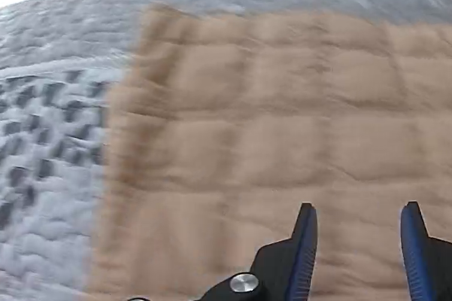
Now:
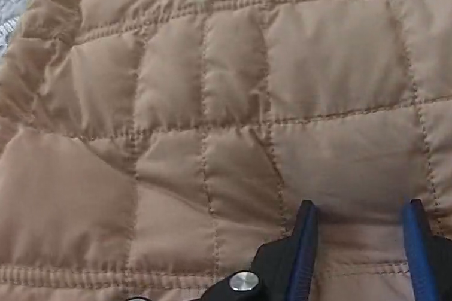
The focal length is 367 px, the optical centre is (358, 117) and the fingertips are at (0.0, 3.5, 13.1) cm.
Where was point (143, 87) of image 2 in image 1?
[240, 162]
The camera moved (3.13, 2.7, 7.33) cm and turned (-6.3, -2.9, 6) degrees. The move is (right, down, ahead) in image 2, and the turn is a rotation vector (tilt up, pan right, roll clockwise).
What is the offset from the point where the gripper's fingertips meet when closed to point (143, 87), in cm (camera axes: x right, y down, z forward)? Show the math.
In image 1: (240, 162)
Lens distortion: too large to triangulate
Depth ≈ 11.8 cm
Right of the camera ≈ -7.9 cm
Down from the camera ≈ -1.1 cm
From the fingertips = (right, down, depth) - fingertips = (-7.9, -1.1, 11.8) - (0.0, 3.5, 13.1) = (-7.9, -4.6, -1.3) cm
Would closing now pinch that exact spot? no
